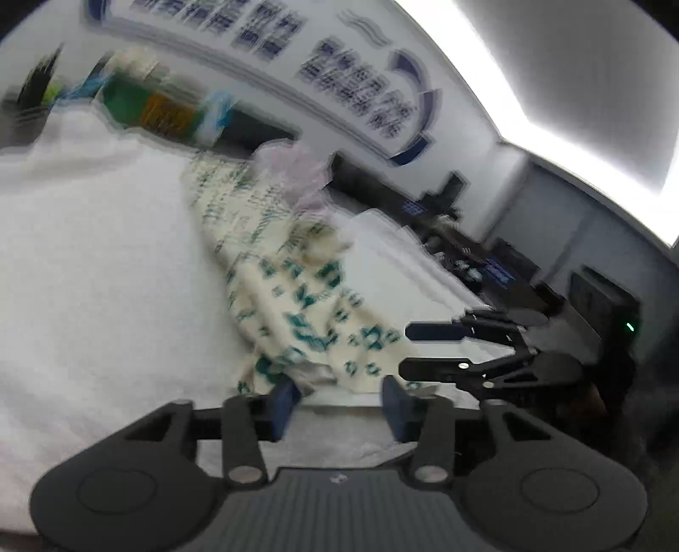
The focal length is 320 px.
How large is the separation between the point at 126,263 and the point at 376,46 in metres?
3.322

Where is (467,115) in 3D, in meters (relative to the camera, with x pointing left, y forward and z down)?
(-1.642, 3.351, -2.513)

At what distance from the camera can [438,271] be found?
90.3 centimetres

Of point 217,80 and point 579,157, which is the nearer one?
point 217,80

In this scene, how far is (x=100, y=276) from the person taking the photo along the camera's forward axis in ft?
0.602

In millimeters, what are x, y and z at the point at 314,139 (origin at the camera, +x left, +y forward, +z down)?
(267, 2772, -1636)

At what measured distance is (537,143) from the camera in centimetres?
343.0

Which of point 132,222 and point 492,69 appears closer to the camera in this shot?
point 132,222

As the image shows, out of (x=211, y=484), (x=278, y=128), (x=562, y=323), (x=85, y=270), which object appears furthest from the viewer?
(x=278, y=128)

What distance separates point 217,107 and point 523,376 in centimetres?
93.0

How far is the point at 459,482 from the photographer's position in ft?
0.184

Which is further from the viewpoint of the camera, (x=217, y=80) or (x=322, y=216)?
(x=217, y=80)

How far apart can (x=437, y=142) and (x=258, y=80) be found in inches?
91.93

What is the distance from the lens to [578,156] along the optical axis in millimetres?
2895

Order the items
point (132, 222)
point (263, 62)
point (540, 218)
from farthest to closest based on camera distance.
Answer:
point (540, 218), point (263, 62), point (132, 222)

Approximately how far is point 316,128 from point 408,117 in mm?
1129

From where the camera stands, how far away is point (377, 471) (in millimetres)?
62

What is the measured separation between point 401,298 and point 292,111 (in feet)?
8.739

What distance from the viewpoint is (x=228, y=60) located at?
1.860m

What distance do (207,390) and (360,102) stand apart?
330.6 cm

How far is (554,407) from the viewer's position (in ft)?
0.598

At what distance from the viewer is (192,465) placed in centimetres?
5.8

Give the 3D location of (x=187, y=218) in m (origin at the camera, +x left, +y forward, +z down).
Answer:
(0.186, 0.341, -0.109)
